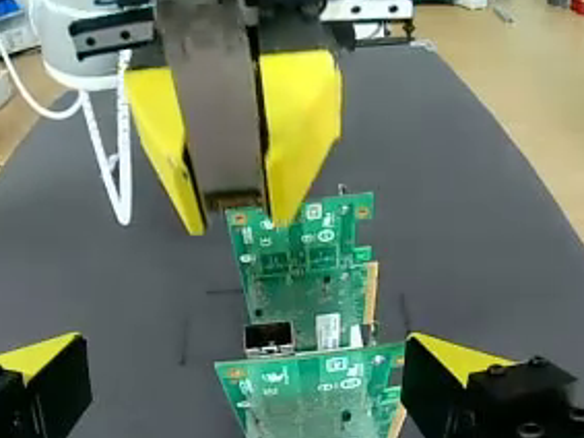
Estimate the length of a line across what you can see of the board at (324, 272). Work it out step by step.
True span ≈ 6.7 cm
Edges: (241, 284), (376, 266)
Apparent span = √((376 - 241)² + (284 - 266)²) = 136 px
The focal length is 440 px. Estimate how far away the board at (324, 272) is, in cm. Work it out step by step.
Depth = focal length × true span / apparent span = 440 × 6.7 / 136 = 21.7 cm
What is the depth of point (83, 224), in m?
0.437
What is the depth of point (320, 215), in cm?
18.7
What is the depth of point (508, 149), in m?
0.428
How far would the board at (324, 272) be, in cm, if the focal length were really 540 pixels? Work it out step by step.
Depth = focal length × true span / apparent span = 540 × 6.7 / 136 = 26.6 cm
